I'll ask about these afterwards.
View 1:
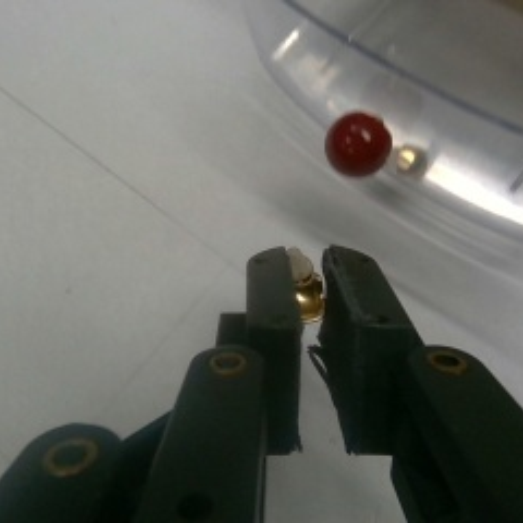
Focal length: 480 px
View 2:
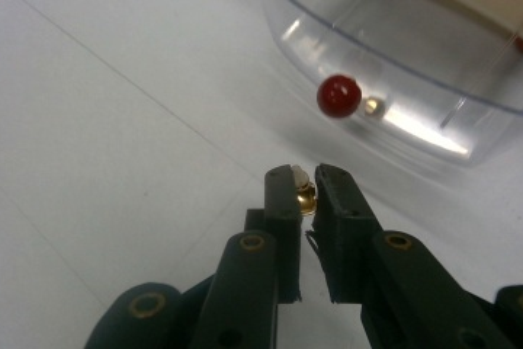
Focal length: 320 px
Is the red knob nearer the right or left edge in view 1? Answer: right
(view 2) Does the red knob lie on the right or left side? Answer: right
